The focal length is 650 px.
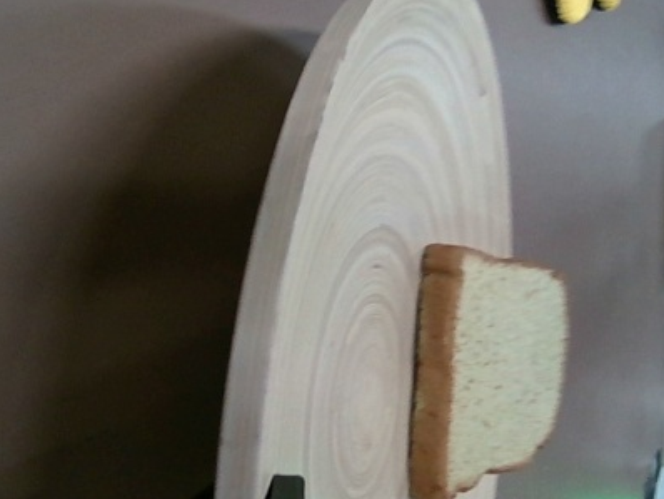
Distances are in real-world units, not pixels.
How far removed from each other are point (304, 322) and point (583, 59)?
500 mm

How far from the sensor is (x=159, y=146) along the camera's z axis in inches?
7.53

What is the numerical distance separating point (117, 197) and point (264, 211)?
0.220 feet

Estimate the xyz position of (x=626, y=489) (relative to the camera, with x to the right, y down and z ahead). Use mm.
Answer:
(423, 347, 947)

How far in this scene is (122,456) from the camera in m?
0.184

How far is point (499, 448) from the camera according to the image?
316mm

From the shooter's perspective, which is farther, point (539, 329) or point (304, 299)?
point (539, 329)

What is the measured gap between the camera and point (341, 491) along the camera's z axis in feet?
0.760

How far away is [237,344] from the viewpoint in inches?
4.79

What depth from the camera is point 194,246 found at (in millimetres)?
205

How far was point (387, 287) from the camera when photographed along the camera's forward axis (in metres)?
0.259

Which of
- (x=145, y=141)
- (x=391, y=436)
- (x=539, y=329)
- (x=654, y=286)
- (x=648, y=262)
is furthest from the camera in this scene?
(x=654, y=286)

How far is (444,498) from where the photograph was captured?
11.17 inches

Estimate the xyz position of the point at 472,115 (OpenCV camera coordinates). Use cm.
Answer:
(6.2, -5.9, 29.3)

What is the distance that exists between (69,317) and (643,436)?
3.573 ft

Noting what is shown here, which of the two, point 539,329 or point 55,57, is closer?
point 55,57

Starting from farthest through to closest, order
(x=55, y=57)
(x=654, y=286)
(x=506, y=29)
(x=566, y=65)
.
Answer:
(x=654, y=286) > (x=566, y=65) > (x=506, y=29) > (x=55, y=57)

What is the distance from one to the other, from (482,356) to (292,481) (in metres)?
0.166

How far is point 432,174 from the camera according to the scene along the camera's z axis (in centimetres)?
27.8

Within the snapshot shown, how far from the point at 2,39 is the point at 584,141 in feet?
1.853

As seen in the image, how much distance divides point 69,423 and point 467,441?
18.6 cm

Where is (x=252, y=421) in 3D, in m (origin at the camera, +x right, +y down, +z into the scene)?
(-0.015, 0.032, 0.118)

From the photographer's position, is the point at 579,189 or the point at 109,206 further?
the point at 579,189
